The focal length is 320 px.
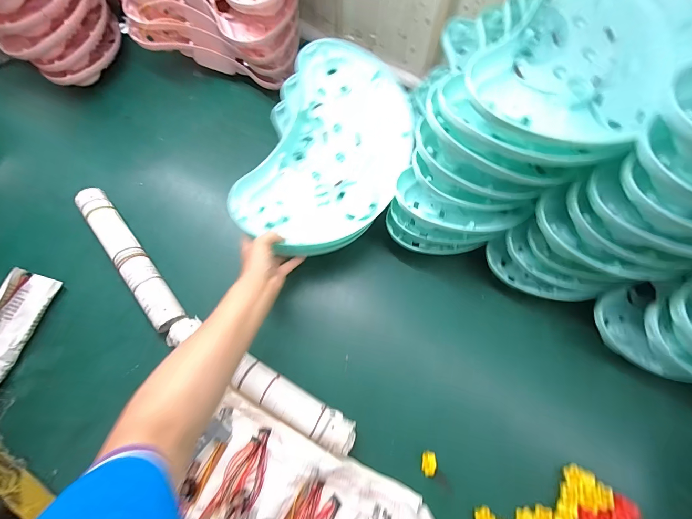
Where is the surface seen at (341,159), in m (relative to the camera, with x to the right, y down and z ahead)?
(-0.007, -0.164, 0.528)

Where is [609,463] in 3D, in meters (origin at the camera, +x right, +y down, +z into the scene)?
(0.407, 0.316, 0.501)

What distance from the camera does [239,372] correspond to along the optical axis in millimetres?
484

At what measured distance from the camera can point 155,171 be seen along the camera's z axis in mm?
645

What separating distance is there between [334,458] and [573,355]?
1.391 feet

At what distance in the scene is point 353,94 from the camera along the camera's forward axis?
1.770 feet

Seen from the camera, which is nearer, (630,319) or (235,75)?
(630,319)

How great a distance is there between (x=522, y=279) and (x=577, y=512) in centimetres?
33.0

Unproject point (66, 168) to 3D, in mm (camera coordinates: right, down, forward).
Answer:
(-570, -185, 660)

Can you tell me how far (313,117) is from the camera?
1.761 feet

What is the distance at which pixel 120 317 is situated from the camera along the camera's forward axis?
561 millimetres

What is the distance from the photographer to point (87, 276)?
0.581 metres

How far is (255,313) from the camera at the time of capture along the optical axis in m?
0.415

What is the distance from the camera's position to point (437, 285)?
0.569 metres

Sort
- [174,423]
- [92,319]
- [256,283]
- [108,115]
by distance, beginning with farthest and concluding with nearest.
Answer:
1. [108,115]
2. [92,319]
3. [256,283]
4. [174,423]

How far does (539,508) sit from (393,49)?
85.9cm

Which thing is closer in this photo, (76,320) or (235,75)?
(76,320)

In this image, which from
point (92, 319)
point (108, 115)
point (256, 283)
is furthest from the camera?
point (108, 115)

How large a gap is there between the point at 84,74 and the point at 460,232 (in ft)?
2.729

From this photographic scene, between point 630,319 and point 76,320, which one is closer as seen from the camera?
point 630,319

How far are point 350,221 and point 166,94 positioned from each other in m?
0.527

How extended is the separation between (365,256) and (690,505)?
593 mm

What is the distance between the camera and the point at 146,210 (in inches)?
24.19
